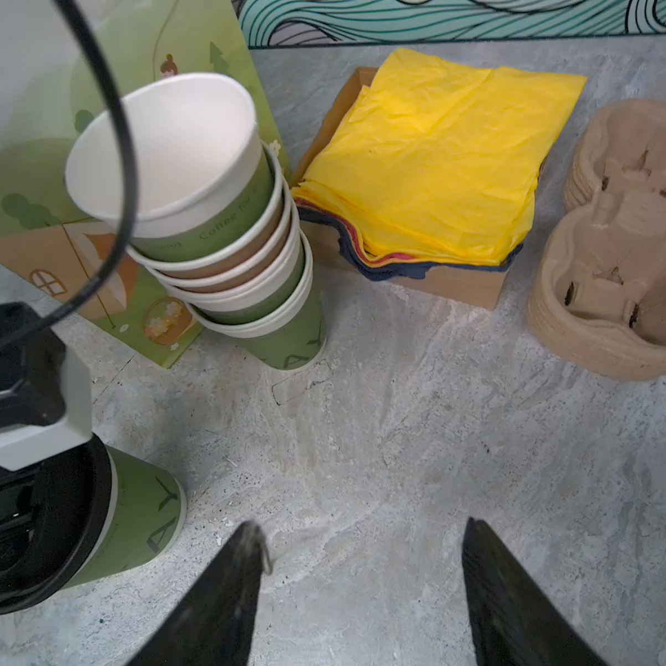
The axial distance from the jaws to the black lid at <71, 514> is 0.07 m.
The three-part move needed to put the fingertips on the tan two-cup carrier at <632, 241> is 0.20 m to the right, 0.02 m up and 0.21 m forward.
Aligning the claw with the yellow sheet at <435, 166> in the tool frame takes 0.07 m to the right and 0.06 m up.
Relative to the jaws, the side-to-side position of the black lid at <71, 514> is 0.15 m to the left.
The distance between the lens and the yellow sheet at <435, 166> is 0.36 m.
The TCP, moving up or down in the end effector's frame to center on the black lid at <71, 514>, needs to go 0.08 m down.
